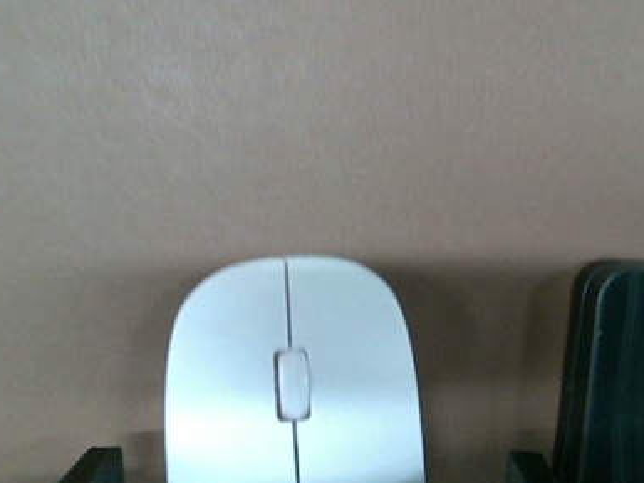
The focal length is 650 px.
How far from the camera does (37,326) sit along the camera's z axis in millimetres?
163

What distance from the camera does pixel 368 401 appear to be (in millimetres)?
149

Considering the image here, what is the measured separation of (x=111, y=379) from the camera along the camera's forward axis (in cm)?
16.6

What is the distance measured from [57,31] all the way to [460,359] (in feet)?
0.42

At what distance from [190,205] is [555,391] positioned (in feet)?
0.35

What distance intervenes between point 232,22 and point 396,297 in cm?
7.9

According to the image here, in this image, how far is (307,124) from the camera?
6.33 inches

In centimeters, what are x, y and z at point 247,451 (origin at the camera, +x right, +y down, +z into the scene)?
(-1.6, 4.7, 14.7)

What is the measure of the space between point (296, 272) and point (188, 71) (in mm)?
56

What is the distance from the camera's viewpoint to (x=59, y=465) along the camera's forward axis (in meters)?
0.17

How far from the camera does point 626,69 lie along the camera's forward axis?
0.16 m

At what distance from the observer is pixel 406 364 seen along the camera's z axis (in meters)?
0.15

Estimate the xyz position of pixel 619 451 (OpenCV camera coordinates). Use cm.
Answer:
(7.2, 5.1, 15.4)

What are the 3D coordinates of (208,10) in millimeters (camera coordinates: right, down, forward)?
(-27, -56, 157)

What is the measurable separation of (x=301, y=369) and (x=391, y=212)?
4.5cm

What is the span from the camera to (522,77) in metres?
0.16

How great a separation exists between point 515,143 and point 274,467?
0.320 feet

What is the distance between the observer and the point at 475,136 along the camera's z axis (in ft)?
0.53
